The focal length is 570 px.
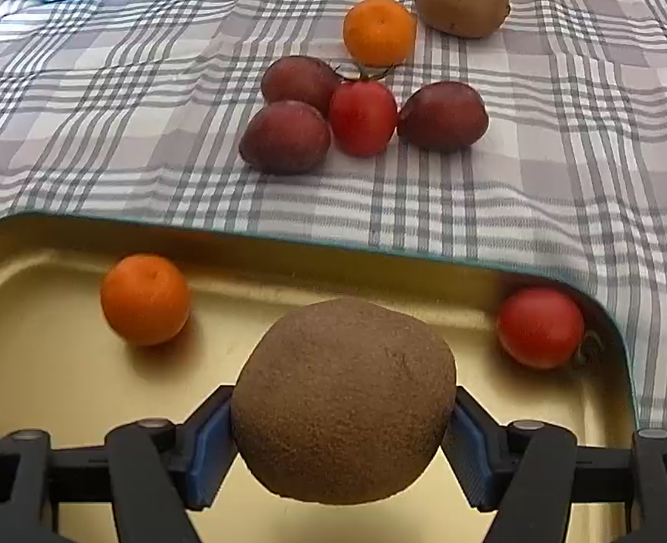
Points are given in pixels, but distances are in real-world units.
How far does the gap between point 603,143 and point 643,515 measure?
25.6cm

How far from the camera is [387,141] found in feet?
0.91

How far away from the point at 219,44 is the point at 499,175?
0.664ft

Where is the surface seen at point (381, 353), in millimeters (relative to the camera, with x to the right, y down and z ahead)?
(10, 17, 119)

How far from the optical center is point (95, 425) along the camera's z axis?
228 mm

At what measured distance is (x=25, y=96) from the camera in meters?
0.35

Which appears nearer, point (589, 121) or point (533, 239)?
point (533, 239)

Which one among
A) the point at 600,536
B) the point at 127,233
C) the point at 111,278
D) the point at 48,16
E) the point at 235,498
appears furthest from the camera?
the point at 48,16

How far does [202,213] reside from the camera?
0.27m

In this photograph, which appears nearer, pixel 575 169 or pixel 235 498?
pixel 235 498

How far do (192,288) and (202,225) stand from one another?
0.097 ft

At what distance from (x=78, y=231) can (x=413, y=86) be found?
197 millimetres

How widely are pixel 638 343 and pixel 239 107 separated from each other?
24.1cm

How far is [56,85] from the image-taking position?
0.35 metres

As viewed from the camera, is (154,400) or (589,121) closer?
(154,400)

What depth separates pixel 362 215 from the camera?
0.853 feet

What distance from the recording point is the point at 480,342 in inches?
9.55

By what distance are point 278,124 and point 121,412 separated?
0.15 meters

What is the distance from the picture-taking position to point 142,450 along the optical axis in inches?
3.31

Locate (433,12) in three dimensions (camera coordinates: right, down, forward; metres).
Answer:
(0.062, -0.159, 0.328)

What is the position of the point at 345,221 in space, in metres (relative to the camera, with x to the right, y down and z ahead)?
(0.006, -0.022, 0.259)

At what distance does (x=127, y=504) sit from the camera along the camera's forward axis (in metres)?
0.07

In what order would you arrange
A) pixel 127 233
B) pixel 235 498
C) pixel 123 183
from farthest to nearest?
pixel 123 183
pixel 127 233
pixel 235 498
